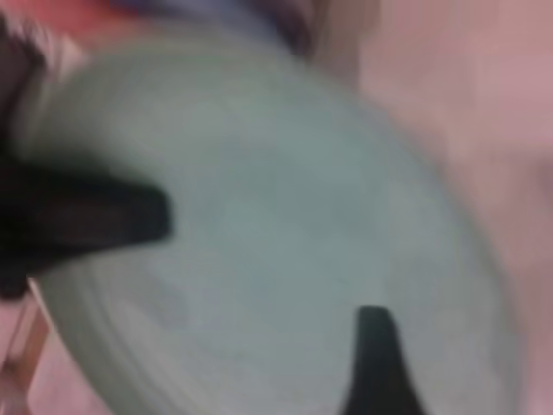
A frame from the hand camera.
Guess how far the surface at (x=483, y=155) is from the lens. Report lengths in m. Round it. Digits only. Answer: 0.30
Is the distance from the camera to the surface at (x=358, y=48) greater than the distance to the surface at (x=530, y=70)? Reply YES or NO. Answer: YES.
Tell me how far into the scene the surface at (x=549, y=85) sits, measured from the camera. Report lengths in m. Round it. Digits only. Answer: 0.27
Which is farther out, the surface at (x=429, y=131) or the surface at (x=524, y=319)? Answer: surface at (x=429, y=131)
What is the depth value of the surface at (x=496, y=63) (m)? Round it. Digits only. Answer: 0.30
